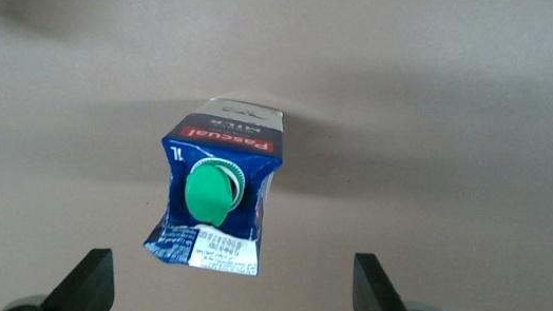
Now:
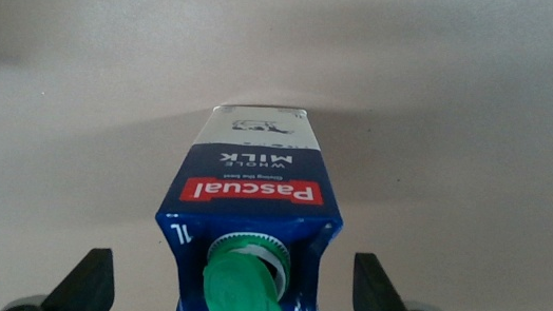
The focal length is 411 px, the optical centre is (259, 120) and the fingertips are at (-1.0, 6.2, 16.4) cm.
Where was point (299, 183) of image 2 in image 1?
[260, 141]
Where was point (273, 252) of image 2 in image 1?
[234, 173]
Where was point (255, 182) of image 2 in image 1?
[231, 135]
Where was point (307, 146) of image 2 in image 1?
[274, 127]
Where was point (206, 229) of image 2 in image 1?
[193, 153]
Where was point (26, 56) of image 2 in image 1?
[70, 35]
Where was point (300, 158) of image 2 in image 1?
[265, 131]
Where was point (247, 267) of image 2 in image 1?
[216, 175]
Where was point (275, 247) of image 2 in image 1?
[236, 171]
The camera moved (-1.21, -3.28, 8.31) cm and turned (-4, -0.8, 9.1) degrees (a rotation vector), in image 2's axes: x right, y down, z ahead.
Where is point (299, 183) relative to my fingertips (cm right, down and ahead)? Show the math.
In image 1: (260, 141)
Lens distortion: small
Corrected for the turn = (260, 141) rotated by (4, 0.8, -9.1) degrees = (267, 112)
Disparity in y = 112 - 183 = -71 px
Pixels from centre = 112 - 120 = -8 px
Depth = (focal length * move down - pixels from centre * move ahead) / disparity = (411 * (-3.28) - (-8) * 8.31) / (-71) = (-1348.08 - (-66.48)) / (-71) = -1281.6 / (-71) = 18.1 cm
Right of the camera = (x - centre x) * depth / focal length = (299 - 259) * 18.1 / 411 = 1.8 cm
Down from the camera = (y - centre y) * depth / focal length = (183 - 120) * 18.1 / 411 = 2.8 cm
From the fingertips = (right, down, depth) - fingertips = (1.8, 2.8, 18.1) - (-1.0, 6.2, 16.4) = (2.8, -3.4, 1.7) cm
Between the fingers? no
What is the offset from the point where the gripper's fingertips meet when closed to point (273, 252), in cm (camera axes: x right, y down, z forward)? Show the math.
In image 1: (234, 173)
Lens distortion: small
Corrected for the turn = (234, 173) rotated by (4, 0.8, -9.1) degrees = (246, 147)
Disparity in y = 147 - 252 = -105 px
Pixels from centre = 147 - 120 = 27 px
Depth = (focal length * move down - pixels from centre * move ahead) / disparity = (411 * (-3.28) - 27 * 8.31) / (-105) = (-1348.08 - 224.37) / (-105) = -1572.45 / (-105) = 15.0 cm
Right of the camera = (x - centre x) * depth / focal length = (273 - 259) * 15.0 / 411 = 0.5 cm
Down from the camera = (y - centre y) * depth / focal length = (252 - 120) * 15.0 / 411 = 4.8 cm
From the fingertips = (right, down, depth) - fingertips = (0.5, 4.8, 15.0) - (-1.0, 6.2, 16.4) = (1.5, -1.4, -1.4) cm
Between the fingers? maybe
